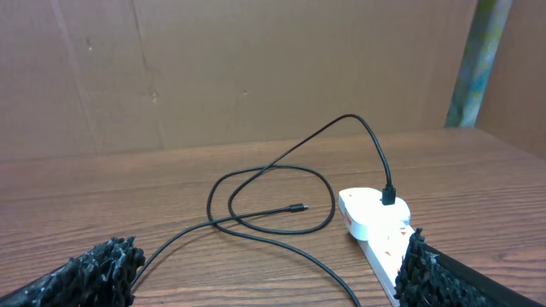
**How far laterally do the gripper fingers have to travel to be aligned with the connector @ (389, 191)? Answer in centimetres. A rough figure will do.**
13 cm right

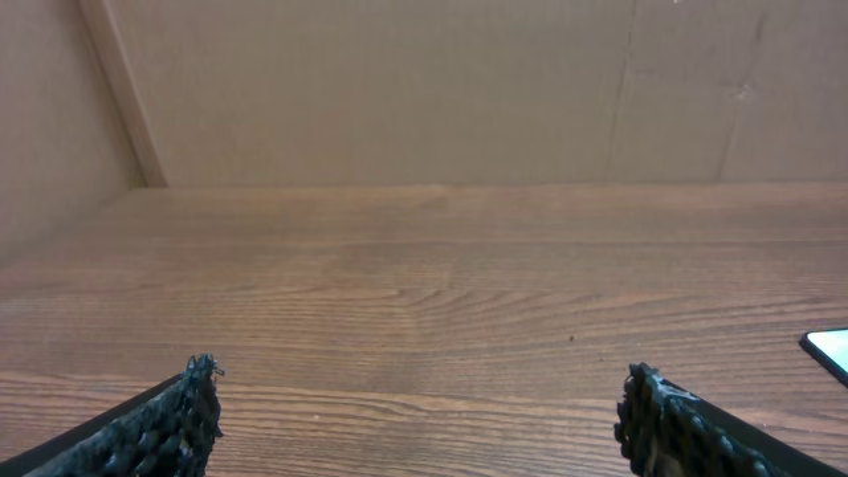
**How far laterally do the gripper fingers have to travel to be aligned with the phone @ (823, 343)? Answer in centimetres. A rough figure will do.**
29 cm right

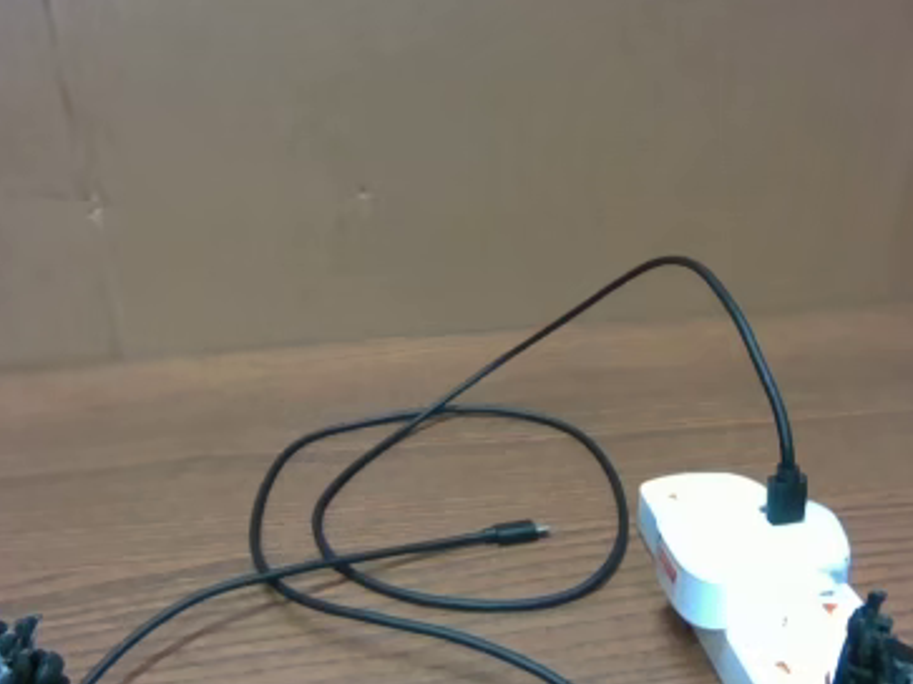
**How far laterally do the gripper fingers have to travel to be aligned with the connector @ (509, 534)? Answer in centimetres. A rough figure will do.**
3 cm right

